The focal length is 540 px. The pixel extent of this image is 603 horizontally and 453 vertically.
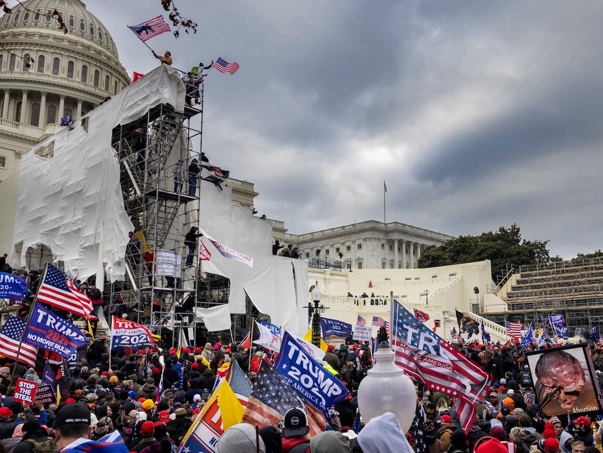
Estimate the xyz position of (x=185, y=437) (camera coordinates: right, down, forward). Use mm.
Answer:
(-986, 1800, 4571)

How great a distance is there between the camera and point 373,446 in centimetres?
341

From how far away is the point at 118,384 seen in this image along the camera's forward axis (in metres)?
10.3

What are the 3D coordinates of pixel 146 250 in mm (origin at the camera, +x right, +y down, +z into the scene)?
(-7319, 1157, 25529)

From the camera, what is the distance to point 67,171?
3145 centimetres

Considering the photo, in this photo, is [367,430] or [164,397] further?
[164,397]

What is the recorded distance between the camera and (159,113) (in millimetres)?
27328

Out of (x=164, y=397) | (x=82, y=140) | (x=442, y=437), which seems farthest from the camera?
(x=82, y=140)

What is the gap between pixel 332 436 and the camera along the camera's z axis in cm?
372

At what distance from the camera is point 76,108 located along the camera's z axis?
65.5 m

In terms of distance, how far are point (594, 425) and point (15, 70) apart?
2847 inches

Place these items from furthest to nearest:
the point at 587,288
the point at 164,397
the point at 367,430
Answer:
1. the point at 587,288
2. the point at 164,397
3. the point at 367,430

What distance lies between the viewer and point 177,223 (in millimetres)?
29120

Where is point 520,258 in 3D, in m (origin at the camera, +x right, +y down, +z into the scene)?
(25.85, 3.77, 64.57)

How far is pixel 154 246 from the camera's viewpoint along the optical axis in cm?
2492

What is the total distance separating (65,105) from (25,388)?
64.8 m

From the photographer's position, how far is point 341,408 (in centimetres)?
859

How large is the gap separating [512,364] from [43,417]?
49.3 feet

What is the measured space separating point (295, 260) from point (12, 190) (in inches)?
875

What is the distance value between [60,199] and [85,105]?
39.6 metres

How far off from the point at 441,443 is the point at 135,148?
1007 inches

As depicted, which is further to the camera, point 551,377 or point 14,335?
point 14,335

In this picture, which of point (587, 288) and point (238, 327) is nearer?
point (238, 327)
